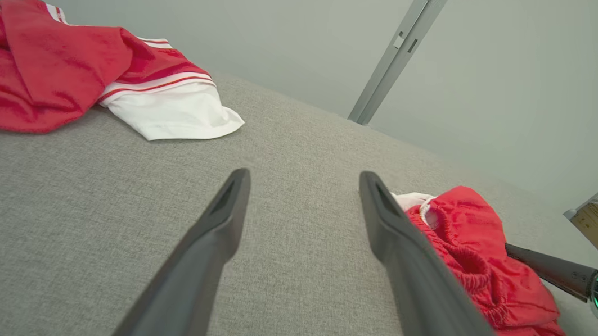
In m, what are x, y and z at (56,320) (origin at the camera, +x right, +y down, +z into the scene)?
(-0.115, 0.073, 0.123)

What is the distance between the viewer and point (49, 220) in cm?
15.1

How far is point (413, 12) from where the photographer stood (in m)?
0.58

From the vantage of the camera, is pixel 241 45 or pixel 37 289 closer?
pixel 37 289

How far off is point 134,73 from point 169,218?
0.15m

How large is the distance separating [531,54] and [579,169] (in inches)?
17.35

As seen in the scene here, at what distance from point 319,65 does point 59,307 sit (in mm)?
619

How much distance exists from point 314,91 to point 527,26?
0.49m

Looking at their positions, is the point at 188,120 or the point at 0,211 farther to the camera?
the point at 188,120

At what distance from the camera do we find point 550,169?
795 mm

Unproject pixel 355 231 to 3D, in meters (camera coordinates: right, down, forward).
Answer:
(0.050, 0.056, 0.240)

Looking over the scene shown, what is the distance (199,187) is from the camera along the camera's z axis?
208 millimetres

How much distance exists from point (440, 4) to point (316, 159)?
51.6 cm

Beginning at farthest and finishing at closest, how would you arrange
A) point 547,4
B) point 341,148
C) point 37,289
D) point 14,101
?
point 547,4, point 341,148, point 14,101, point 37,289

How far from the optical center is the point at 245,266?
17.8cm

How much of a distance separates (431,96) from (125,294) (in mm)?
743

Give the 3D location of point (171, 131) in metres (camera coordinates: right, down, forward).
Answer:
(-0.108, -0.031, 0.229)

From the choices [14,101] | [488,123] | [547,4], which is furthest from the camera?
[488,123]

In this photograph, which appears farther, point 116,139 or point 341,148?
point 341,148

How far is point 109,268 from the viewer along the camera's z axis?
0.15 meters

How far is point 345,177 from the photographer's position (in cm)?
29.2

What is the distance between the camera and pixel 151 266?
0.514ft

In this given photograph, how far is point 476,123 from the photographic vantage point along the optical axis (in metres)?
0.73
